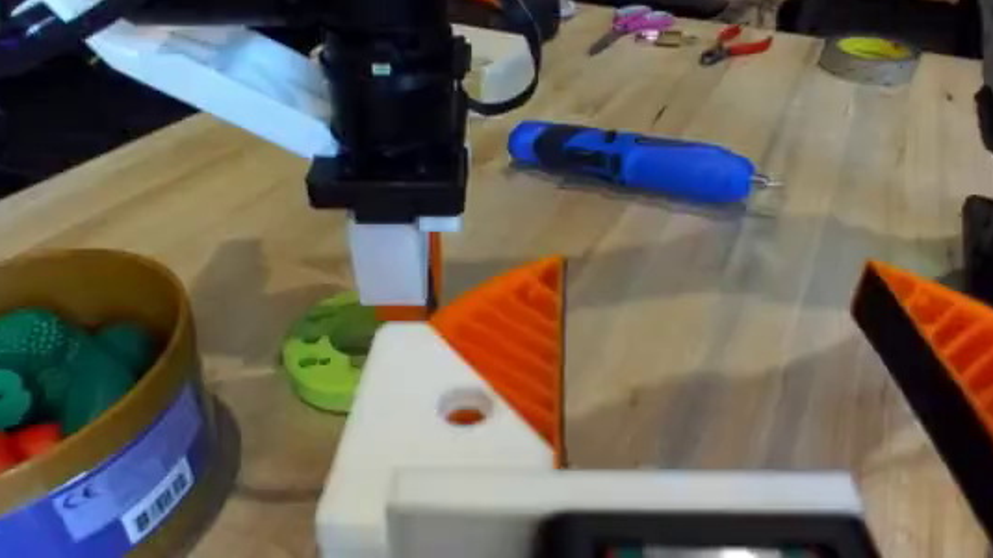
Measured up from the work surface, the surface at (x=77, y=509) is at 0.069 m.
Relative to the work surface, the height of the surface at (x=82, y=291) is 0.078 m.
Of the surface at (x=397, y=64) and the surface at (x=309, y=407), the surface at (x=309, y=407) is lower.
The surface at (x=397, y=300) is 0.073 m above the work surface.
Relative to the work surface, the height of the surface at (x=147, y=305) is 0.075 m.
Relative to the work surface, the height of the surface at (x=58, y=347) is 0.071 m.
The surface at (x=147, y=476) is 0.060 m above the work surface.
